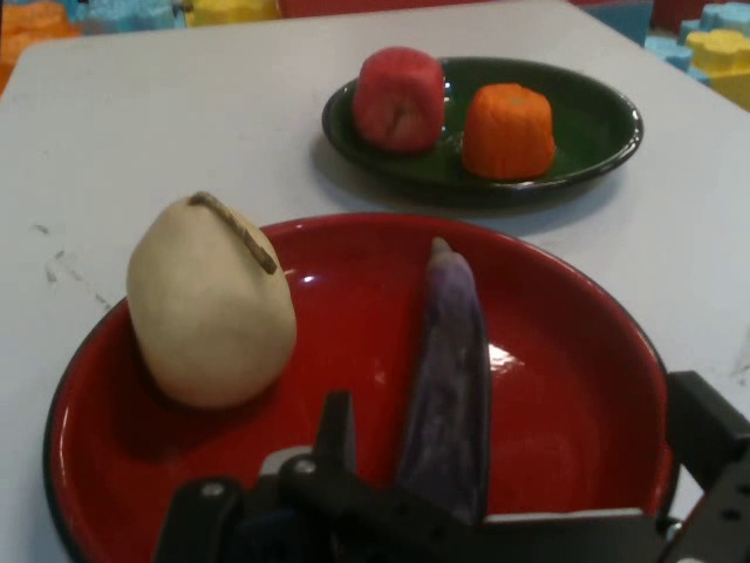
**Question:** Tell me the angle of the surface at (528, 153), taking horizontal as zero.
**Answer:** 85°

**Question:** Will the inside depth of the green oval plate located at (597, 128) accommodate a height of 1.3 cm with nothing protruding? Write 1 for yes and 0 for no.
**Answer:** 1

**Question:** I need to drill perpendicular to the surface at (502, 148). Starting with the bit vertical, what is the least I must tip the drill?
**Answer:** 83°

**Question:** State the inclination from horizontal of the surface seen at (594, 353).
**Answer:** 58°

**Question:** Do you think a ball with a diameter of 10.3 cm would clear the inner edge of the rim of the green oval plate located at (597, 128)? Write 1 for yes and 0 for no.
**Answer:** 1

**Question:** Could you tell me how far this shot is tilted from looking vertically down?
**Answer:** 53°

